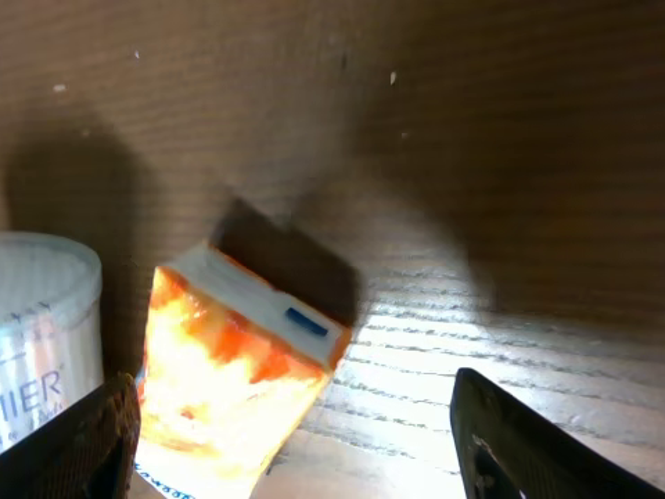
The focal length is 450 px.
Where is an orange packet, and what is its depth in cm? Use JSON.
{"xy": [243, 348], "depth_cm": 10.8}
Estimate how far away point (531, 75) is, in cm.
9.4
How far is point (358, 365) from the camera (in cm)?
12.8
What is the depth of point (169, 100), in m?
0.134
